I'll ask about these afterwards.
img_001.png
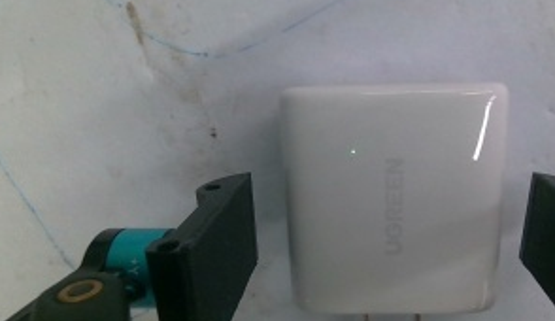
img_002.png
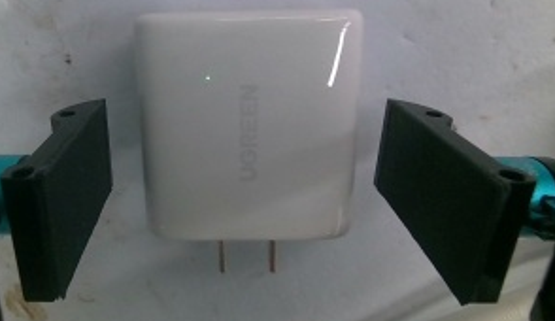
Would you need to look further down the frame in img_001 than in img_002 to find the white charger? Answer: yes
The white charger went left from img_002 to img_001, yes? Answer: no
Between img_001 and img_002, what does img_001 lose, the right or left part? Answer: right
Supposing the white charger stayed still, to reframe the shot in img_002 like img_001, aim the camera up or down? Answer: up
